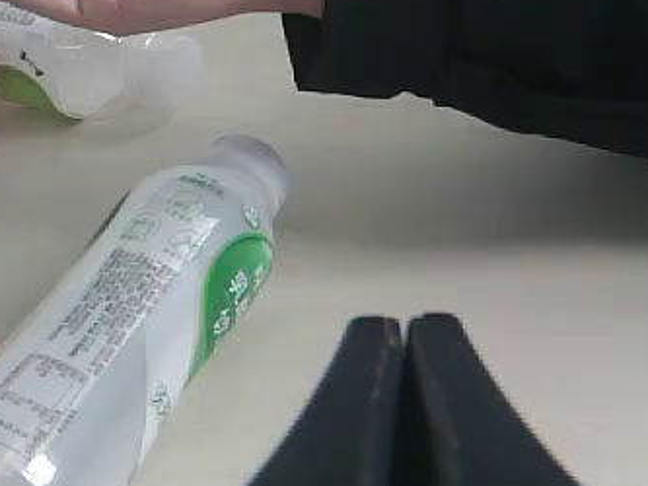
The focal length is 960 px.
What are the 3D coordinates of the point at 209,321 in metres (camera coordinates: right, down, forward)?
(-0.038, 0.026, 0.330)

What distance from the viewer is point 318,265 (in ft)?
1.315

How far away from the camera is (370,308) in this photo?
14.94 inches

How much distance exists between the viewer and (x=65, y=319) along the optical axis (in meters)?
0.301

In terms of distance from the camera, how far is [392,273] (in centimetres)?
39.3

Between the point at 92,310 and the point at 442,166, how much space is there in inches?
7.67

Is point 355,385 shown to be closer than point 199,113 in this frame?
Yes

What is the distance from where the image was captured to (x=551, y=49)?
0.315 meters

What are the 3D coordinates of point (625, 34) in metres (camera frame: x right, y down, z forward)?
(0.103, -0.071, 0.315)

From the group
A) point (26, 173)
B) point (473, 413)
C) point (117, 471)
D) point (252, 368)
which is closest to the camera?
point (473, 413)

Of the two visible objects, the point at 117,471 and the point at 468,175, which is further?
the point at 468,175

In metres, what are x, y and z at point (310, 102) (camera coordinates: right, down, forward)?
(-0.007, -0.073, 0.497)

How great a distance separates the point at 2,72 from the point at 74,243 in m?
0.103

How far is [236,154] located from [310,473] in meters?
0.306

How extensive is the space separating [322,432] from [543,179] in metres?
0.353

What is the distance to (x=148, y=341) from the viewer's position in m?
0.304

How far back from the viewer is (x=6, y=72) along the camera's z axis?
18.41 inches

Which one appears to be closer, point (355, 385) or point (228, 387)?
point (355, 385)

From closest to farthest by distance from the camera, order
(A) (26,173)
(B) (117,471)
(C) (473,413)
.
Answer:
1. (C) (473,413)
2. (B) (117,471)
3. (A) (26,173)

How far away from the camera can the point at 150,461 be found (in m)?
0.338

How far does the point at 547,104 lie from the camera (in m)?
0.328

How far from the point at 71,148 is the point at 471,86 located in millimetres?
236
